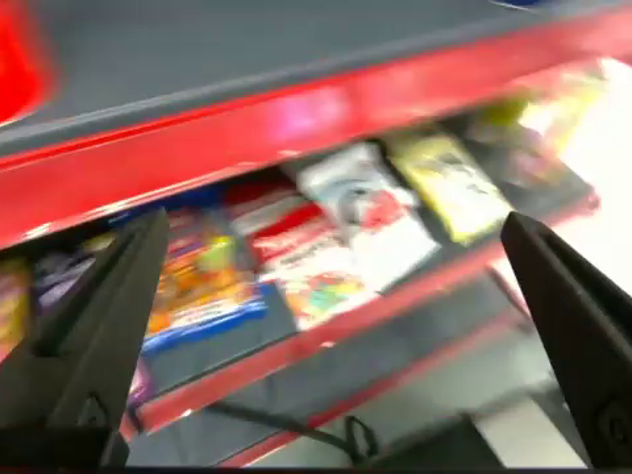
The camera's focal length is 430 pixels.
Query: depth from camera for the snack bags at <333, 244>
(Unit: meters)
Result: 0.625 m
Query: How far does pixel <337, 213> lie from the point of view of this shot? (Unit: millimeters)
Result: 650 mm
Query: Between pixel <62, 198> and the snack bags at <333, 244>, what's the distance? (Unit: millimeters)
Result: 448 mm
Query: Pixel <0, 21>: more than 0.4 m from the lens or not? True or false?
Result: false
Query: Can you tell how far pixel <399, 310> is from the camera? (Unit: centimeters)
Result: 66.8 cm
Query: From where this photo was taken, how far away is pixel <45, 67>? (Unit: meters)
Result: 0.223 m
